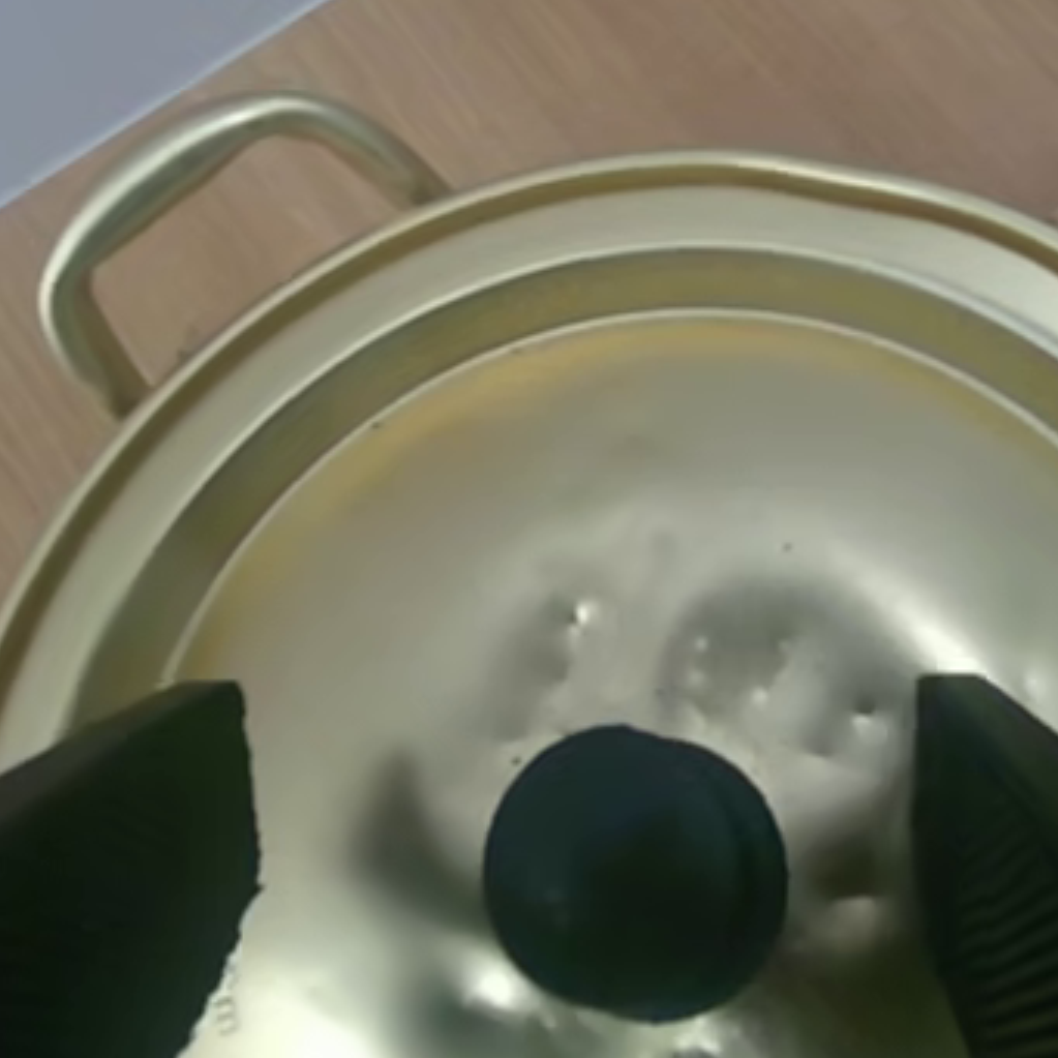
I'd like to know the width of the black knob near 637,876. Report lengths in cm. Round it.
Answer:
3
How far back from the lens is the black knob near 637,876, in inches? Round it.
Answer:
4
